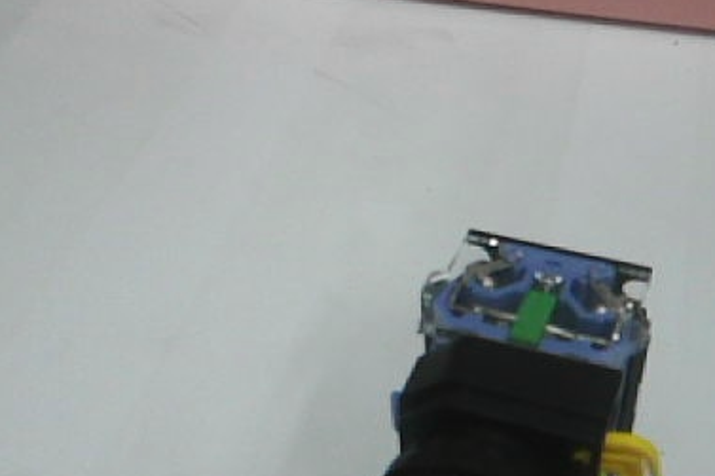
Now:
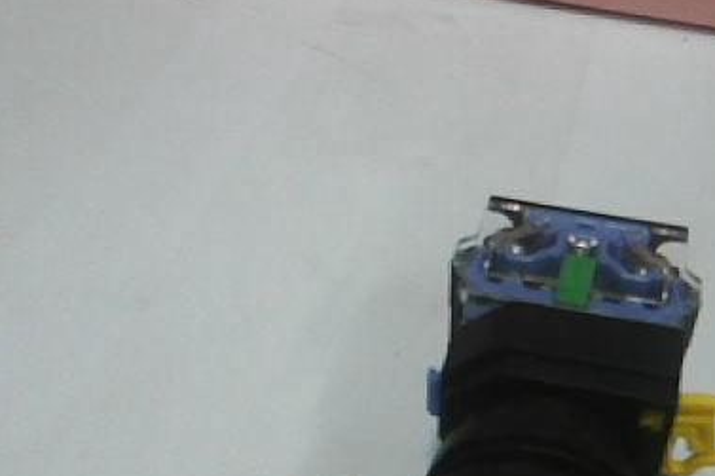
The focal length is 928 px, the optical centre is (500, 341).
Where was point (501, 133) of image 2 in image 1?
[496, 151]
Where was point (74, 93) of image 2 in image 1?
[89, 132]
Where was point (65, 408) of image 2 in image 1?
[94, 448]
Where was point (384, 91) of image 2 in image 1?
[382, 114]
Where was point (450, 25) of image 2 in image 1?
[445, 41]
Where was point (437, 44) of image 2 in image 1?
[433, 62]
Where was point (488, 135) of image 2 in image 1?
[483, 154]
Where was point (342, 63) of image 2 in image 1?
[341, 87]
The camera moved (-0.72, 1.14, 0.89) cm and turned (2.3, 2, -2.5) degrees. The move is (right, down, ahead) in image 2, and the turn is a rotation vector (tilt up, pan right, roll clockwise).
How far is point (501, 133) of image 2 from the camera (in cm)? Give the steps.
In image 1: (496, 151)
Lens distortion: small
With the camera's turn undone = (496, 151) rotated by (-2.3, -2, 2.5) degrees = (471, 189)
Disparity in y = 189 - 133 = 56 px
Pixels from centre = 189 - 341 = -152 px
Depth = (focal length × move down - pixels from centre × move ahead) / disparity = (928 × 1.14 - (-152) × 0.89) / 56 = (1057.92 - (-135.28)) / 56 = 1193.2 / 56 = 21.3 cm
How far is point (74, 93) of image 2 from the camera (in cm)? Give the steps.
In image 1: (89, 132)
Lens distortion: small
With the camera's turn undone = (89, 132) rotated by (-2.3, -2, 2.5) degrees = (62, 149)
Disparity in y = 149 - 93 = 56 px
Pixels from centre = 149 - 341 = -192 px
Depth = (focal length × move down - pixels from centre × move ahead) / disparity = (928 × 1.14 - (-192) × 0.89) / 56 = (1057.92 - (-170.88)) / 56 = 1228.8 / 56 = 21.9 cm
